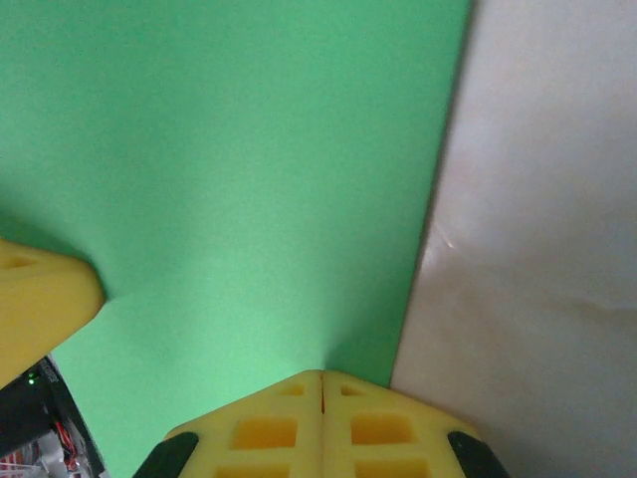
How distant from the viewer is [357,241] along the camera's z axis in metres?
0.073

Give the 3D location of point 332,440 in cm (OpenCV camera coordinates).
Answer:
(0.2, 3.1, 6.2)

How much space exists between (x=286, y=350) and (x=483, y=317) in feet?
0.167

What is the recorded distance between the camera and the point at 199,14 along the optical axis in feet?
0.241

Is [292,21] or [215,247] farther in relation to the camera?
[215,247]

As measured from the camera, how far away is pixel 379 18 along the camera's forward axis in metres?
0.056

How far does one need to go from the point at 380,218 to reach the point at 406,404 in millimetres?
35

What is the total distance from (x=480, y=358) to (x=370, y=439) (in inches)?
1.03

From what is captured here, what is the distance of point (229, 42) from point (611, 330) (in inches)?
3.01

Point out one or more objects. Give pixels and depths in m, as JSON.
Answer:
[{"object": "sheet", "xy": [250, 169], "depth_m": 0.082}]

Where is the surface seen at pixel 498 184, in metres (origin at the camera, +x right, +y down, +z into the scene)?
(0.025, -0.008, 0.055)

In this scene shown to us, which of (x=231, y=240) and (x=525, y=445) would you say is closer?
(x=525, y=445)

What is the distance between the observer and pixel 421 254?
66mm

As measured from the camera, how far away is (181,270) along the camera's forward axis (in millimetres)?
112

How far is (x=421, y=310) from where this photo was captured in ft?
0.228

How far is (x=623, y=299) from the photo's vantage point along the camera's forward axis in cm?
4.9

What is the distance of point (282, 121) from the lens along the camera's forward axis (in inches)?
2.87

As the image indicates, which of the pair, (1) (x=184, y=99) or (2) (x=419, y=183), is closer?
(2) (x=419, y=183)
